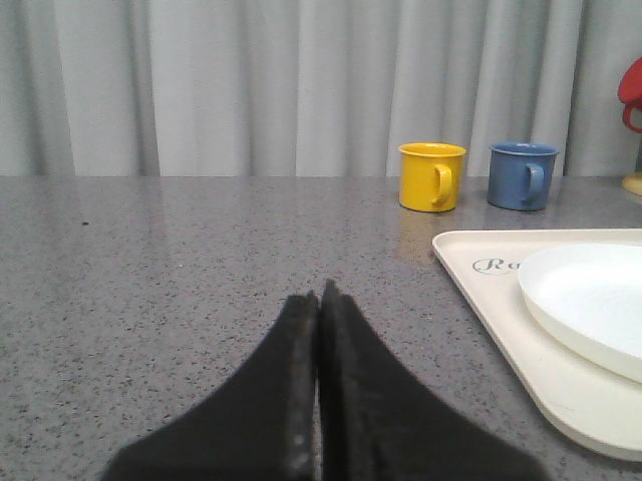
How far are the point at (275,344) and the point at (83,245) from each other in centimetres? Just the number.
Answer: 42.9
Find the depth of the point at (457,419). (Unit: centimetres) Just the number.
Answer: 6.8
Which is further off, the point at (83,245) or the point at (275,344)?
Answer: point at (83,245)
